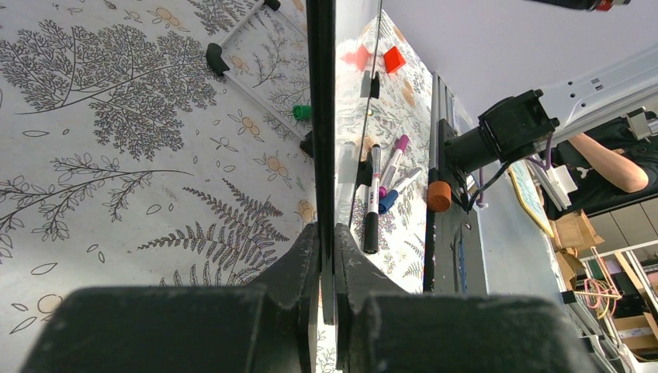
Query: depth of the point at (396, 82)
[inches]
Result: 21.4
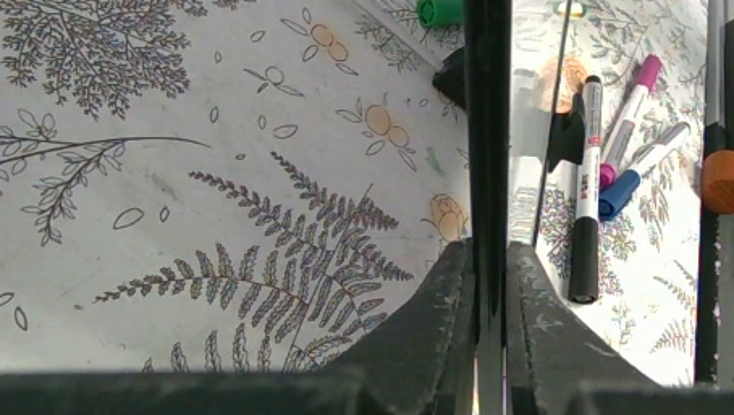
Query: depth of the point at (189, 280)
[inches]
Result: 7.6
